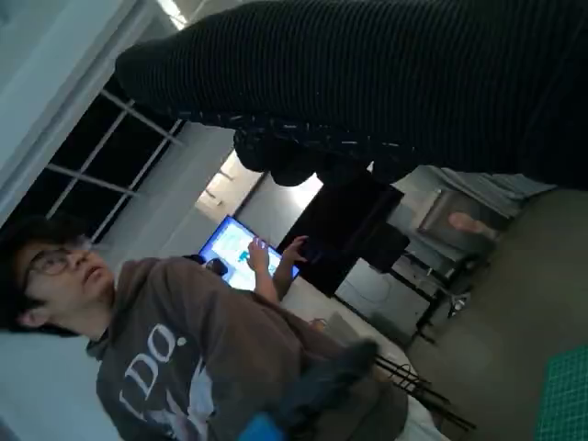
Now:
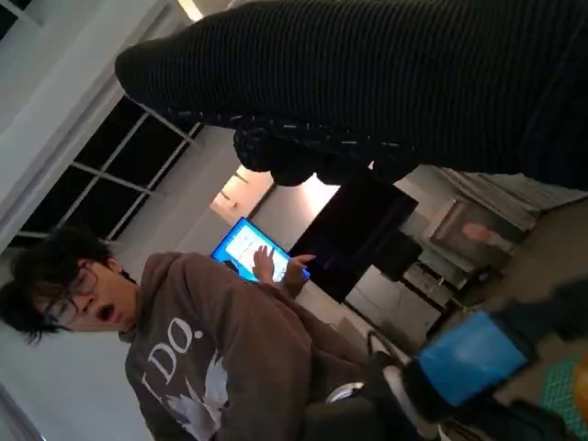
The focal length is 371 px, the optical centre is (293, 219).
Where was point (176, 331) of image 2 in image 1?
[158, 338]
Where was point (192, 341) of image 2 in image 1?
[175, 348]
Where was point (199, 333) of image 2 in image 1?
[183, 340]
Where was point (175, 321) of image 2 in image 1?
[156, 328]
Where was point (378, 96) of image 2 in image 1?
on the gripper
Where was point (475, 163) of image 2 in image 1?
on the gripper
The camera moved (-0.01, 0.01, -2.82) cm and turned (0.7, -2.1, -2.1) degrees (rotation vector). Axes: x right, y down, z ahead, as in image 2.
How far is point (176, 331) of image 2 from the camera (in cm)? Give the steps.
Same point in image 1: (158, 338)
Lens distortion: small
Without the rotation = (158, 338) rotated by (-0.7, 2.1, 2.1) degrees = (168, 337)
Parallax in x = 168 − 176 = -8 px, too small to triangulate
Estimated depth ≈ 70.9 cm
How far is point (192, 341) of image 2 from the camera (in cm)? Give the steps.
Same point in image 1: (175, 348)
Lens distortion: small
Without the rotation = (175, 348) rotated by (-0.7, 2.1, 2.1) degrees = (185, 347)
Parallax in x = 185 − 192 = -7 px, too small to triangulate
Estimated depth ≈ 68.9 cm
